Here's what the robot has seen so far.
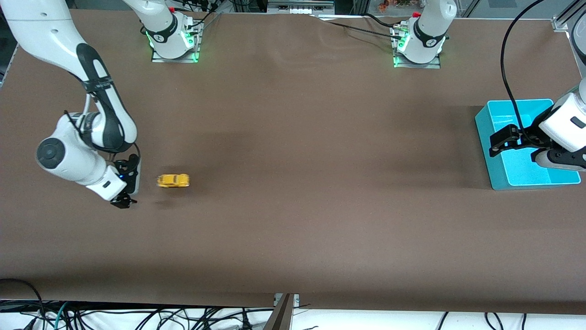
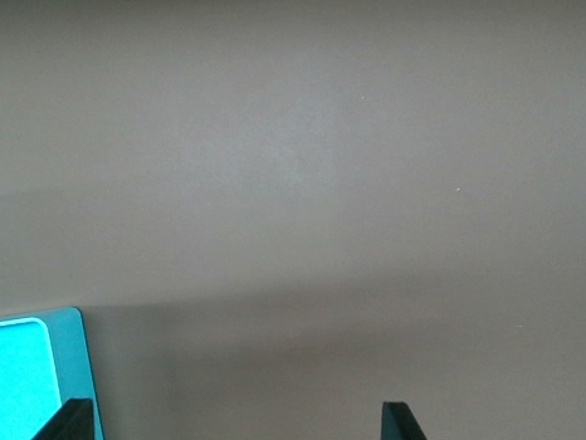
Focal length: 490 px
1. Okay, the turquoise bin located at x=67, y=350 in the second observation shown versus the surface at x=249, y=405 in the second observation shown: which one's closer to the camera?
the turquoise bin located at x=67, y=350 in the second observation shown
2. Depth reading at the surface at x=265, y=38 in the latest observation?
about 55.0 centimeters
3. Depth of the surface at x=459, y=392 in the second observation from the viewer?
about 57.1 centimeters
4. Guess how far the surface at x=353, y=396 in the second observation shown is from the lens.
about 56.7 centimeters
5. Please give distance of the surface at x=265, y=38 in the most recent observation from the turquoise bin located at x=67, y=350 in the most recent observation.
about 40.0 centimeters
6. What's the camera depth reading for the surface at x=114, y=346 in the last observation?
about 55.5 centimeters
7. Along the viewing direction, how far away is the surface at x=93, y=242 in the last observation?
about 55.0 centimeters
